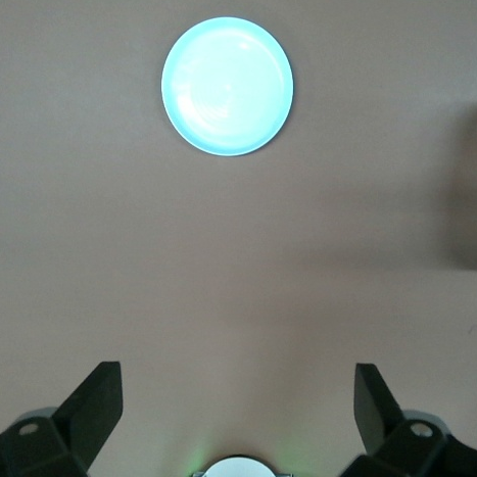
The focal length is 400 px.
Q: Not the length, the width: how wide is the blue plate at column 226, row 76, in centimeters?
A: 18.4 cm.
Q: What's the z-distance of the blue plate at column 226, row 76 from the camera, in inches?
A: 22.1 in.
